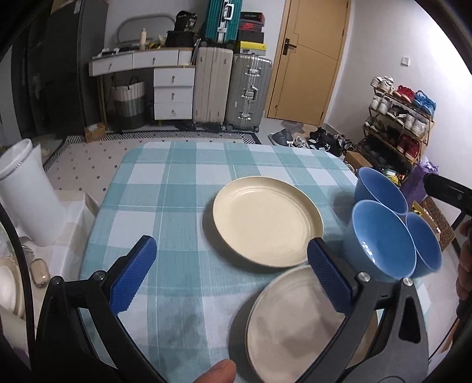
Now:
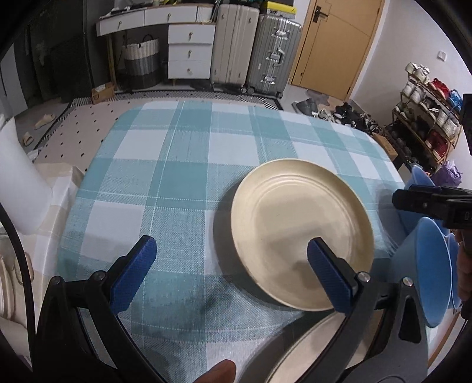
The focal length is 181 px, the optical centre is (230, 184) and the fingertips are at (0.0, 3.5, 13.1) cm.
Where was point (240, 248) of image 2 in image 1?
[222, 234]
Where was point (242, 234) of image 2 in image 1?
[222, 225]
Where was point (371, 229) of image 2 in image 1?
[321, 220]
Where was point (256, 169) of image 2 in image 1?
[229, 184]
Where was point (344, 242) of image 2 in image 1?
[300, 230]
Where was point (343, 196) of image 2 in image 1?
[298, 199]
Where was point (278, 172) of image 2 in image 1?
[246, 185]
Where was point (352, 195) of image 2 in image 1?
[305, 197]
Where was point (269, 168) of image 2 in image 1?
[238, 183]
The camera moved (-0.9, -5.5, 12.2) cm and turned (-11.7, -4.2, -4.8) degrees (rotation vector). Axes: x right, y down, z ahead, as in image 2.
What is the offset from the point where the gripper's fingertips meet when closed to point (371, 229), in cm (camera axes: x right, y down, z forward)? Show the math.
Match in image 1: (321, 220)
Lens distortion: too large to triangulate
Depth by eye ≈ 21.8 cm
Right of the camera ≈ 22.5 cm
Down from the camera ≈ 7.2 cm
Offset = (right, down, depth) - fingertips = (22.5, 7.2, 21.8) - (0.0, 3.5, 13.1) = (22.5, 3.7, 8.7) cm
Would closing now pinch that exact spot? no
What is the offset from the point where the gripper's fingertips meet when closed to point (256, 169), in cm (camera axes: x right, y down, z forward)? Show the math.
Match in image 1: (229, 184)
Lens distortion: small
Corrected for the turn = (229, 184) rotated by (11.7, 4.2, 4.8) degrees = (244, 147)
Disparity in y = 147 - 169 = -22 px
Pixels from centre = 147 - 184 = -37 px
Depth = (focal length · move down - pixels from centre · move ahead) / disparity = (181 · (-5.5) - (-37) · 12.2) / (-22) = (-995.5 - (-451.4)) / (-22) = -544.1 / (-22) = 24.7 cm
Right of the camera = (x - centre x) · depth / focal length = (256 - 230) · 24.7 / 181 = 3.5 cm
Down from the camera = (y - centre y) · depth / focal length = (169 - 184) · 24.7 / 181 = -2.0 cm
Offset = (right, down, depth) - fingertips = (3.5, -2.0, 24.7) - (0.0, 3.5, 13.1) = (3.5, -5.5, 11.6) cm
Would closing now pinch that exact spot? no
